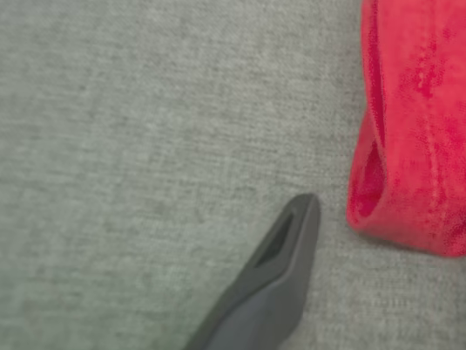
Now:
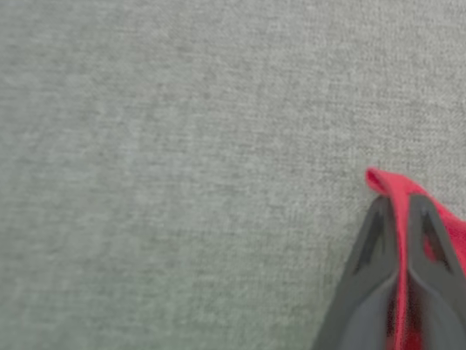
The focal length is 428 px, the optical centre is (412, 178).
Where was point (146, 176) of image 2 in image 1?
out of view
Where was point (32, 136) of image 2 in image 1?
out of view
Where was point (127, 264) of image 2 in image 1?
out of view
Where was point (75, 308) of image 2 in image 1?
out of view
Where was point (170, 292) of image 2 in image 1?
out of view
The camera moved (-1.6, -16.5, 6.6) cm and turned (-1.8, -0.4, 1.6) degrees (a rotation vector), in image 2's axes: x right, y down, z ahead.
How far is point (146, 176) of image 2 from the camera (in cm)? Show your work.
Same point in image 1: out of view, so can't triangulate
Estimated depth ≈ 10.4 cm
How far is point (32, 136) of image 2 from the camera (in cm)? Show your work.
Same point in image 1: out of view, so can't triangulate
Estimated depth ≈ 10.5 cm
